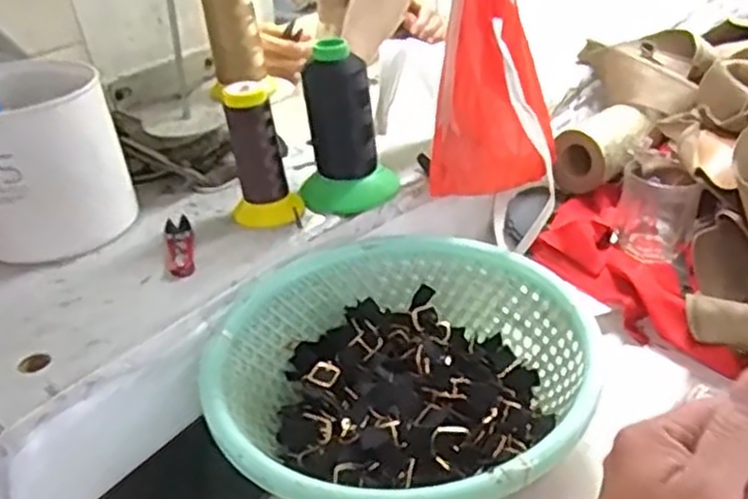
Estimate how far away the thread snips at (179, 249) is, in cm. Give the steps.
Endpoints: (180, 215), (184, 277)
True span: about 5.2 cm
Span in the image = sqrt((184 - 180)^2 + (277 - 215)^2) = 62 px
Focal length: about 760 px
Distance = focal length * true span / span in the image = 760 * 5.2 / 62 = 63.7 cm
